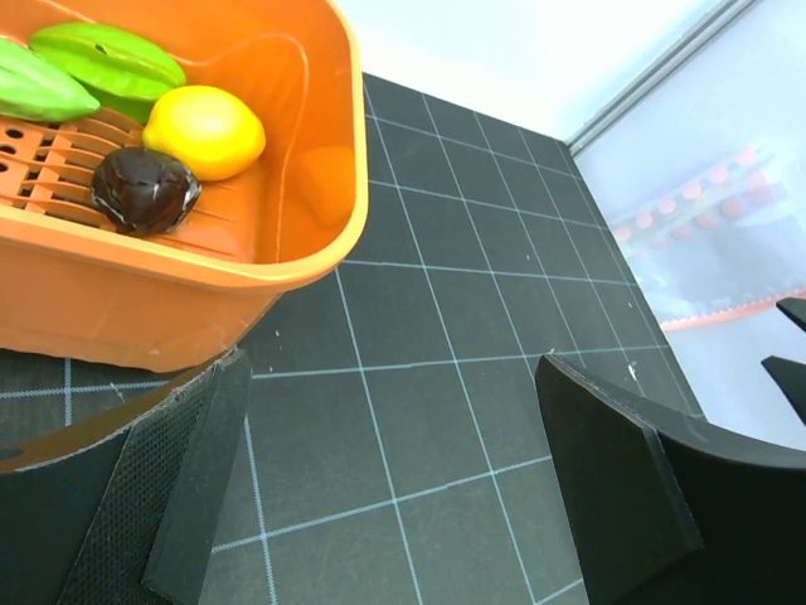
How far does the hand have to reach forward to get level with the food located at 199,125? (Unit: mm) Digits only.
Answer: 237
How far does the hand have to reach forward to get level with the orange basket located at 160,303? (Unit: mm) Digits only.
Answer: 63
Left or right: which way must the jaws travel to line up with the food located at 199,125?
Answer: left
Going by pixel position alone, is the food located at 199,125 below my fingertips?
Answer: no
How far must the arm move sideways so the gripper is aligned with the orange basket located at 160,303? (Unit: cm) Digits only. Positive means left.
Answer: +10.6
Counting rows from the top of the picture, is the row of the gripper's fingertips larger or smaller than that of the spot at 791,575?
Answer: smaller
